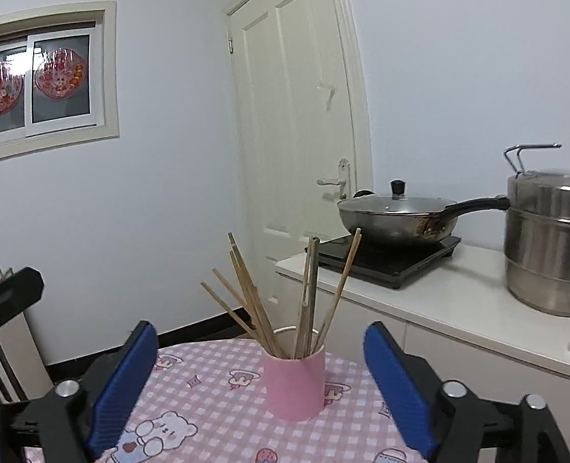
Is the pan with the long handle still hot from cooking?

I can't tell its temperature from a photo.

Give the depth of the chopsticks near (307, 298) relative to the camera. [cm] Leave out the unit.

32.2

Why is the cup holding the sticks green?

It's pink, not green.

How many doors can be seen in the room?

One

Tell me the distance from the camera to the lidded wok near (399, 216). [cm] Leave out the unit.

63.2

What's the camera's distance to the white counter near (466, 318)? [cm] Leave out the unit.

45.0

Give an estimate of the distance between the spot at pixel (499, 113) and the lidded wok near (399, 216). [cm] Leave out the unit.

46.3

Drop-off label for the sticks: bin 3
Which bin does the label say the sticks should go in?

Bin 3

